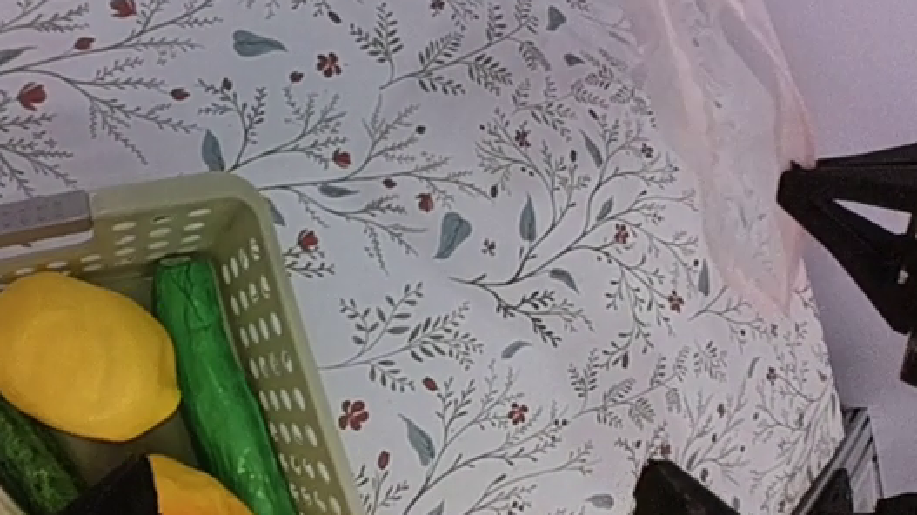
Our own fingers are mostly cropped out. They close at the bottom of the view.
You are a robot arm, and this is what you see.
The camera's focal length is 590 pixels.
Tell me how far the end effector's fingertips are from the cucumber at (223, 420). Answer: 6.3 inches
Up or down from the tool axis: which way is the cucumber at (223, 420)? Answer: down
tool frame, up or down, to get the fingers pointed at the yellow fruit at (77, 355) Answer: down
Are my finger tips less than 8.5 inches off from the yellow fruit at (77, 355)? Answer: yes
